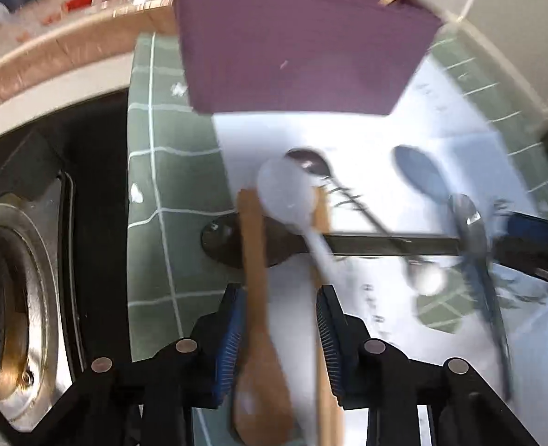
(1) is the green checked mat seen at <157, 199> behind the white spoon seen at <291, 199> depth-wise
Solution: no
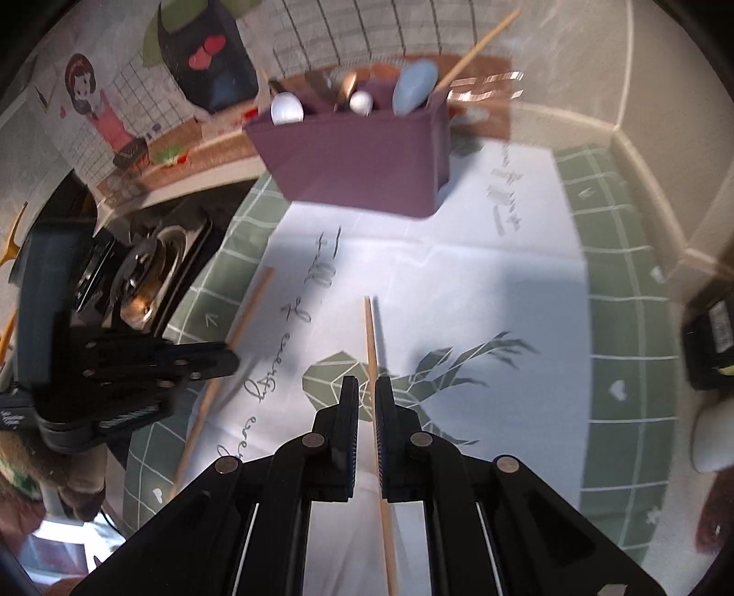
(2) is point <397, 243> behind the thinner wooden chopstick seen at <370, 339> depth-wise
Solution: yes
